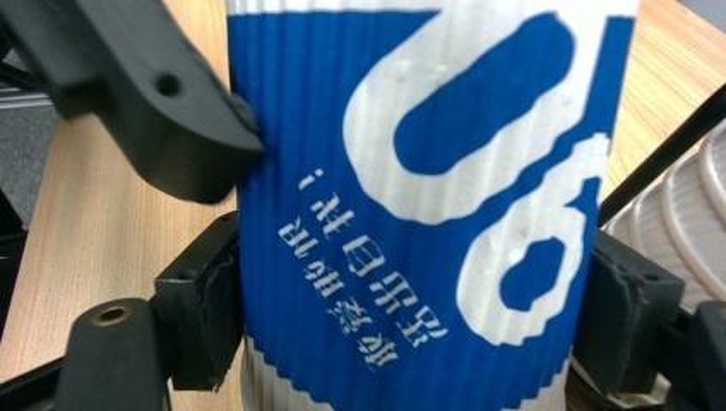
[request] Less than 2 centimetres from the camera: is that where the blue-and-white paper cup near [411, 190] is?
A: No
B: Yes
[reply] A
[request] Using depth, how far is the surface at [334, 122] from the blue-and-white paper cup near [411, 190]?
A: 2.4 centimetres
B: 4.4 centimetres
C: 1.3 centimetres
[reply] C
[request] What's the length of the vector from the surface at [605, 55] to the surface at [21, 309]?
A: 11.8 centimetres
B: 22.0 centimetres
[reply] B
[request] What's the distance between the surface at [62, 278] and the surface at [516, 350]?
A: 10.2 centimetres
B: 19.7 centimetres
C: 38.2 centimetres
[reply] B
